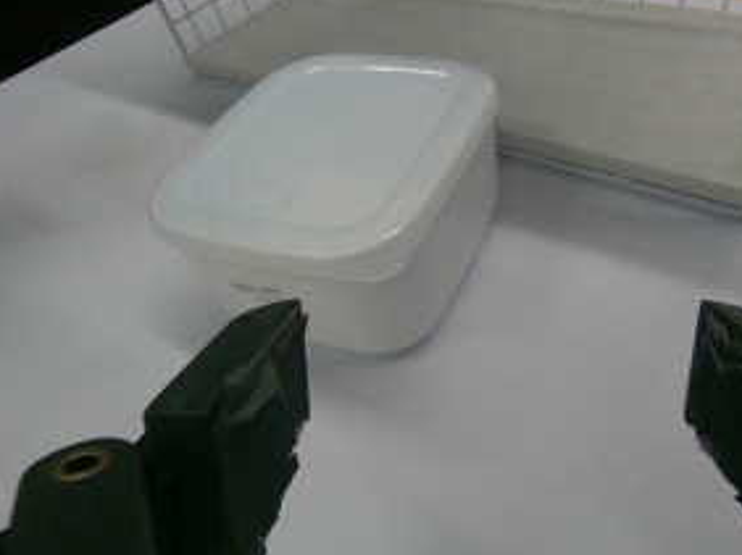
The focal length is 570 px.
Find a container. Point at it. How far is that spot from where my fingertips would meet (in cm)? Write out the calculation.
Where the fingertips would meet: at (494, 338), depth ≈ 11.2 cm
Container: at (324, 203), depth ≈ 19.7 cm
Forward = object depth - fingertip depth = 19.7 - 11.2 = 8.5 cm
Right of the fingertips ≈ -5.2 cm
Down from the fingertips ≈ -4.1 cm
Distance = √(forward² + right² + down²) = √(8.5² + (-5.2)² + (-4.1)²) = 10.8 cm
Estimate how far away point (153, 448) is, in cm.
6.6
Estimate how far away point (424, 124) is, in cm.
21.8
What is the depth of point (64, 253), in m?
0.31
